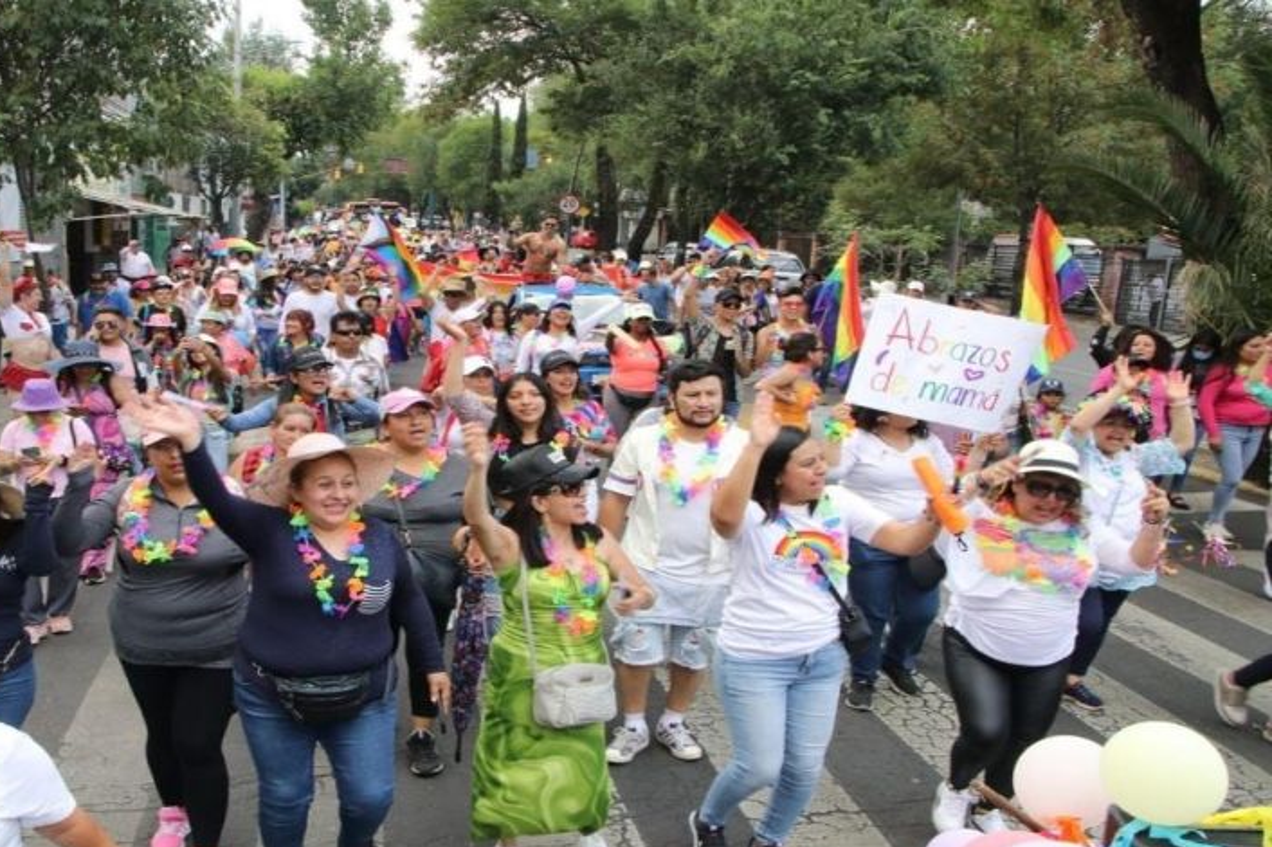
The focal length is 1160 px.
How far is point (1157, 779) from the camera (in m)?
2.365
